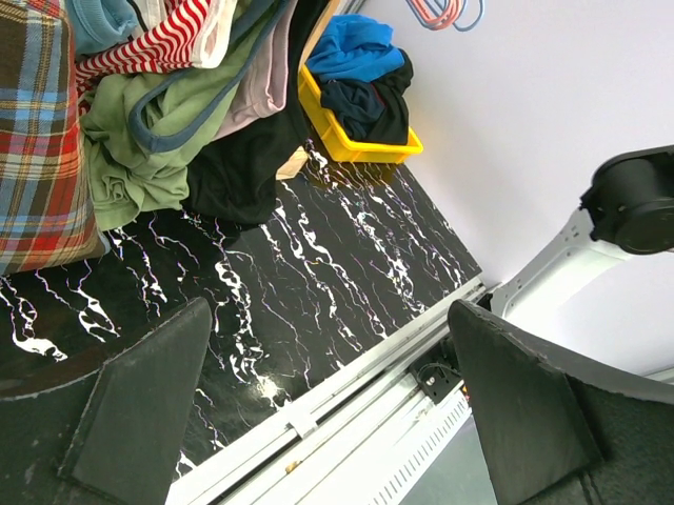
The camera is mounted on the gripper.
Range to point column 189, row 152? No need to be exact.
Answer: Approximately 42 centimeters.
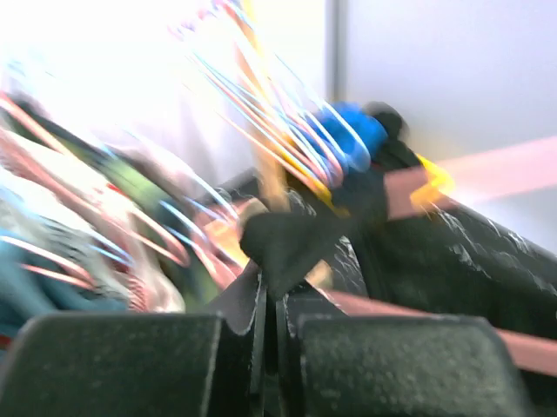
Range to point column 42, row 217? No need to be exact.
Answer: Approximately 28 centimeters.
